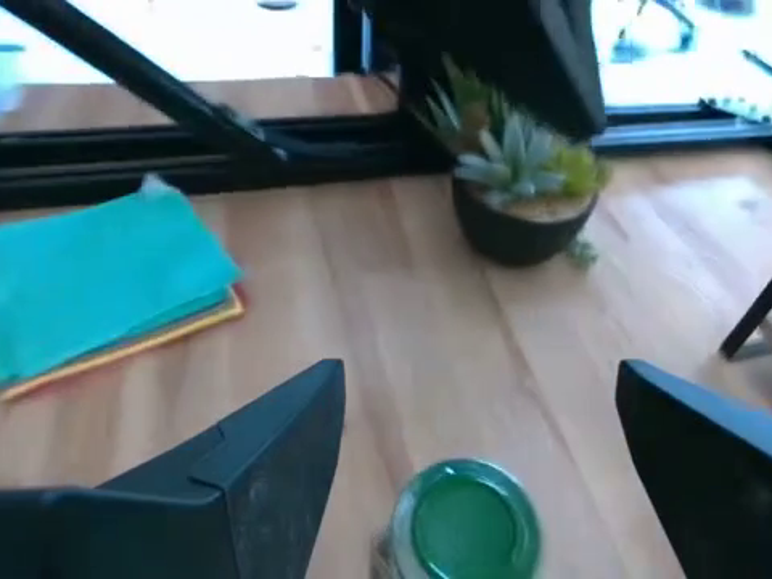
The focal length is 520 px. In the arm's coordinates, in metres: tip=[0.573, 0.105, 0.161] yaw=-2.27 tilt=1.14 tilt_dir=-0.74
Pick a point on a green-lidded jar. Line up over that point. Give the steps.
Green-lidded jar: pixel (470, 518)
Where the gripper would land: (448, 504)
Error right in the image ~ 0.007 m
Error up in the image ~ -0.003 m
Image right, in the arm's axes = (cos(yaw), sin(yaw)) = (cos(-2.27), sin(-2.27)) = (-0.644, -0.765)
Image up, in the arm's axes = (-sin(yaw), cos(yaw)) = (0.765, -0.644)
Move = error right * image right + error up * image up = 0.007 * (-0.644, -0.765) + (-0.003) * (0.765, -0.644) = (-0.007, -0.003) m
Target = tip + move = (0.573, 0.105) + (-0.007, -0.003) = (0.566, 0.102) m
Distance to move = sqrt((-0.007)**2 + (-0.003)**2) = 0.008 m
Lined up before moving (within 0.02 m)? 0.008 < 0.02, so yes
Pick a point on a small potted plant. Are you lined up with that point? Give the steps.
Small potted plant: pixel (518, 184)
Where the gripper would land: (448, 504)
Error right in the image ~ 0.053 m
Error up in the image ~ 0.217 m
Image right, in the arm's axes = (cos(yaw), sin(yaw)) = (cos(-2.27), sin(-2.27)) = (-0.644, -0.765)
Image up, in the arm's axes = (-sin(yaw), cos(yaw)) = (0.765, -0.644)
Move = error right * image right + error up * image up = 0.053 * (-0.644, -0.765) + 0.217 * (0.765, -0.644) = (0.132, -0.180) m
Target = tip + move = (0.573, 0.105) + (0.132, -0.180) = (0.705, -0.075) m
Distance to move = sqrt(0.132**2 + (-0.180)**2) = 0.223 m
Lined up (within 0.02 m)? 0.223 >= 0.02, so no
